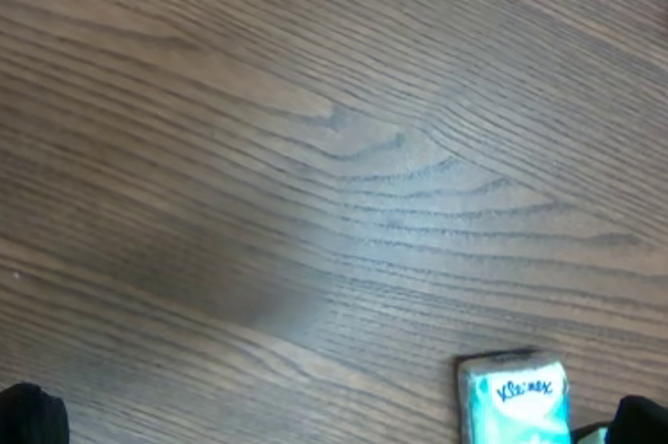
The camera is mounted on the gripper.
1. What lateral offset do the fingertips have to make up to be aligned with the mint-green packet near 512,384?
Right 90 mm
2. gripper pushed 100 mm where it points... still short of the mint-green packet near 512,384? Write 1 for yes and 0 for no.
1
